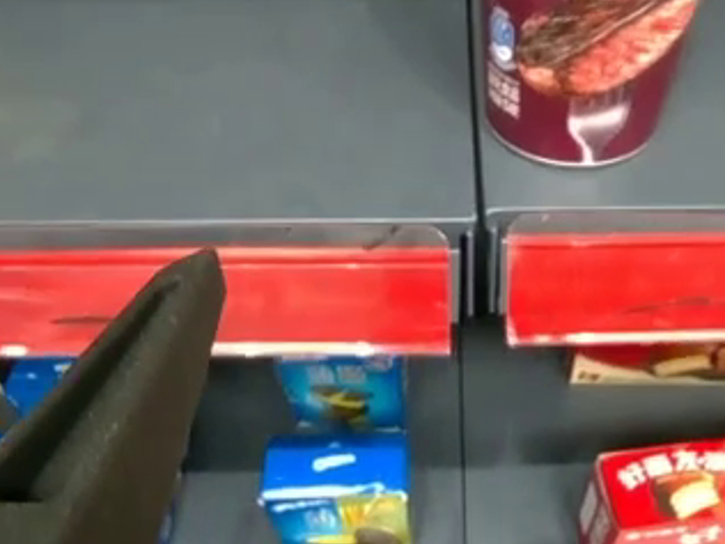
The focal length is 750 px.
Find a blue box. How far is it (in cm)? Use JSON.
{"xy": [336, 476], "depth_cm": 50.0}
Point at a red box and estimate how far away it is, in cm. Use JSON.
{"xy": [698, 506], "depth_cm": 50.5}
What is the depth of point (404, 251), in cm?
25.2
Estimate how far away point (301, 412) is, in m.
0.634
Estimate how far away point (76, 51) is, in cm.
31.4
